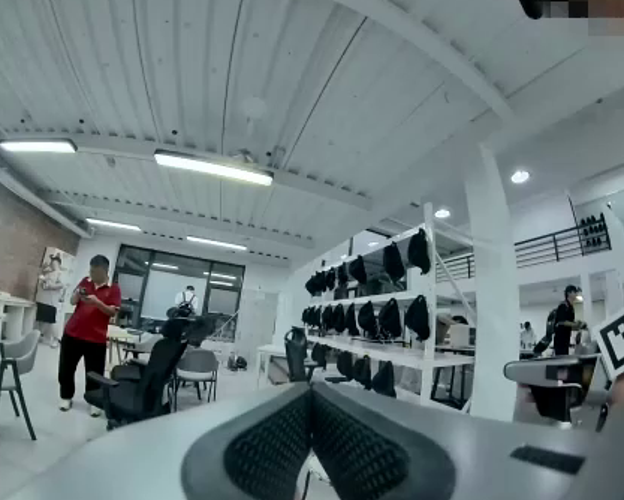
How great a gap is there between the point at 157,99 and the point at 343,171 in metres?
2.025

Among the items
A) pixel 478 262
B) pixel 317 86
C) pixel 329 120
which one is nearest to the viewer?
pixel 478 262

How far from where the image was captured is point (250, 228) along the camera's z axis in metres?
4.299

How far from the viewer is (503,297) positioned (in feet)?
3.863

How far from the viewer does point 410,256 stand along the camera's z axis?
1.355 meters

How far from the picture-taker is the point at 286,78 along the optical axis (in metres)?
1.526

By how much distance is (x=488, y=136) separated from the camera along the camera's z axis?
145.9cm

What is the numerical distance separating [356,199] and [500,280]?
1.989m

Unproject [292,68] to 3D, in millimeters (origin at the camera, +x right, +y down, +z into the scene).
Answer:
(-134, -1346, 1440)

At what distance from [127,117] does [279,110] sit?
5.124 ft

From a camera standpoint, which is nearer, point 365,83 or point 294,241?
point 365,83

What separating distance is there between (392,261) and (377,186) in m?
1.533

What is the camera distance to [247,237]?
4294mm

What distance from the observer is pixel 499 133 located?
1.402 metres

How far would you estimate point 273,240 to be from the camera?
174.26 inches

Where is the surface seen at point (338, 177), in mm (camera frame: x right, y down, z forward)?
(325, -881, 2682)

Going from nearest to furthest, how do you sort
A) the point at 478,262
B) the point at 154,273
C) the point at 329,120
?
the point at 478,262
the point at 329,120
the point at 154,273

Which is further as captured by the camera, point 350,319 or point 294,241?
point 294,241

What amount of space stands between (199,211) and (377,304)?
3473mm

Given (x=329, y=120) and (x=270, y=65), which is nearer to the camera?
(x=270, y=65)

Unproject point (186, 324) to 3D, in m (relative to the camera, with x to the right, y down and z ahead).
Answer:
(-0.903, 0.519, 1.427)

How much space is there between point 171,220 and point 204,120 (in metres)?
2.556

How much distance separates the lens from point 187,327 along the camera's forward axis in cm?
144.8
